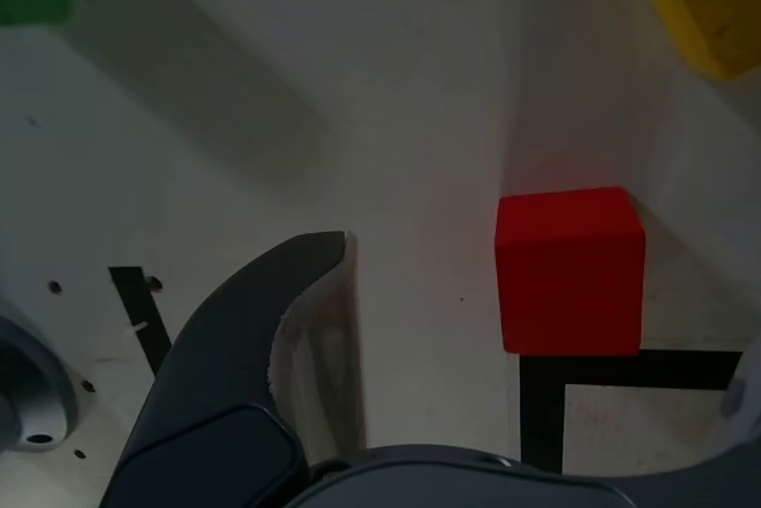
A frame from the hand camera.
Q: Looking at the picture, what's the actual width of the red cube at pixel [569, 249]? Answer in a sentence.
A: To grasp the red cube at pixel [569, 249], the gripper must open about 4 cm.
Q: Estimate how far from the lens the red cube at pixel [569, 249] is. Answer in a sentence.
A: Relative to the camera, the red cube at pixel [569, 249] sits at a depth of 15 cm.
